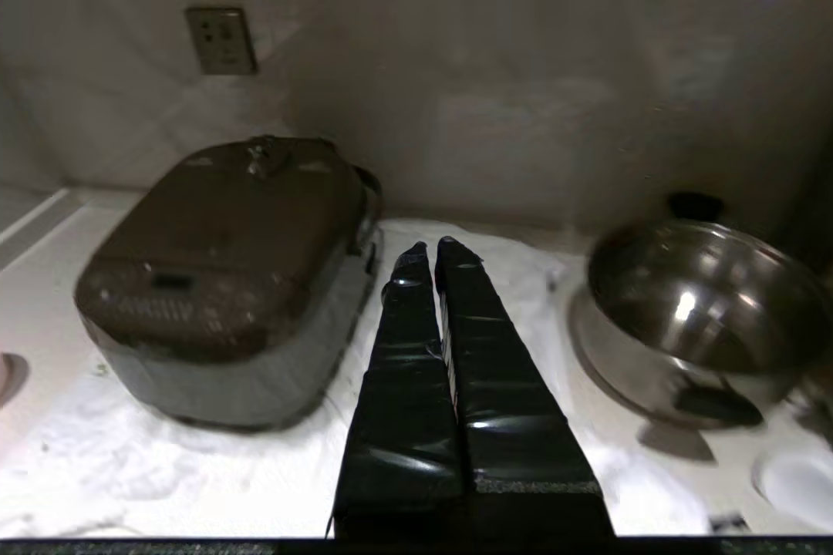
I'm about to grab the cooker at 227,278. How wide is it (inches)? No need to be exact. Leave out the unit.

11

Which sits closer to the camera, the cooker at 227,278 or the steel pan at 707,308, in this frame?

cooker

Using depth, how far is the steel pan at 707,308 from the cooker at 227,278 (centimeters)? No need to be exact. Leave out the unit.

57

